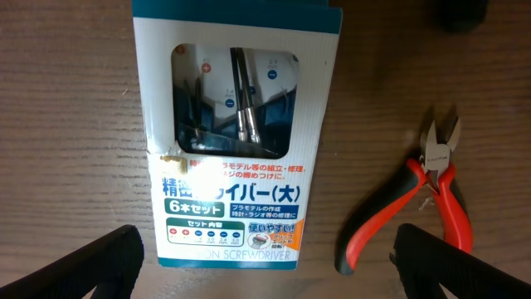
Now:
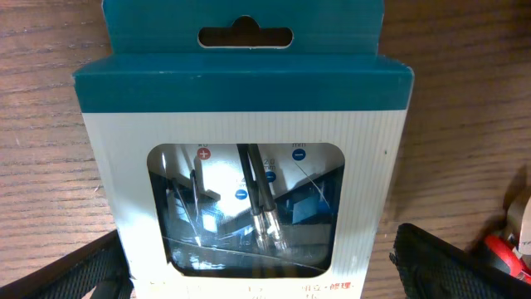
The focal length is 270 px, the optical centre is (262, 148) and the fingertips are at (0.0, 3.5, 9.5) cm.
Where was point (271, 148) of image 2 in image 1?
[254, 66]
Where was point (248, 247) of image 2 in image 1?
[231, 134]
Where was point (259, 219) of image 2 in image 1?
[241, 115]
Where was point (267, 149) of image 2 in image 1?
[251, 68]
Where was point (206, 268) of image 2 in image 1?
[201, 148]
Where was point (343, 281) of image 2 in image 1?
[298, 164]
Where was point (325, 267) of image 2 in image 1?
[284, 152]
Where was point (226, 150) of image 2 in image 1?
[222, 67]
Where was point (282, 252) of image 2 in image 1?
[255, 141]
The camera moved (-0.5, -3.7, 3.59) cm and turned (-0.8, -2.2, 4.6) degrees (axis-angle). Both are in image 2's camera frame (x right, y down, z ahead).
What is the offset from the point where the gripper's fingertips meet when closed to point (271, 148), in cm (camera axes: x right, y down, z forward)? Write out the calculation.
Match in image 1: (254, 66)
Lens distortion: small
Without the rotation = (254, 66) rotated by (0.8, 2.2, -4.6) degrees = (258, 62)
Shift in y = 62 - 148 = -86 px
Pixels from centre = 62 - 148 = -86 px
Depth = (focal length · move down - pixels from centre · move ahead) / shift = (270 · (-3.7) - (-86) · 3.59) / (-86) = (-999 - (-308.74)) / (-86) = -690.26 / (-86) = 8.0 cm
Right of the camera = (x - centre x) · depth / focal length = (271 - 262) · 8.0 / 270 = 0.3 cm
Down from the camera = (y - centre y) · depth / focal length = (148 - 148) · 8.0 / 270 = 0.0 cm
From the fingertips = (right, down, depth) - fingertips = (0.3, 0.0, 8.0) - (0.0, 3.5, 9.5) = (0.3, -3.5, -1.5) cm
Between the fingers? no
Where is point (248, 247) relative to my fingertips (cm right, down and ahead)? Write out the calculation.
Match in image 1: (231, 134)
Lens distortion: small
Without the rotation = (231, 134) rotated by (0.8, 2.2, -4.6) degrees = (240, 132)
Shift in y = 132 - 247 = -115 px
Pixels from centre = 132 - 148 = -16 px
Depth = (focal length · move down - pixels from centre · move ahead) / shift = (270 · (-3.7) - (-16) · 3.59) / (-115) = (-999 - (-57.44)) / (-115) = -941.56 / (-115) = 8.2 cm
Right of the camera = (x - centre x) · depth / focal length = (248 - 262) · 8.2 / 270 = -0.4 cm
Down from the camera = (y - centre y) · depth / focal length = (247 - 148) · 8.2 / 270 = 3.0 cm
From the fingertips = (right, down, depth) - fingertips = (-0.4, 3.0, 8.2) - (0.0, 3.5, 9.5) = (-0.4, -0.5, -1.3) cm
Between the fingers? yes
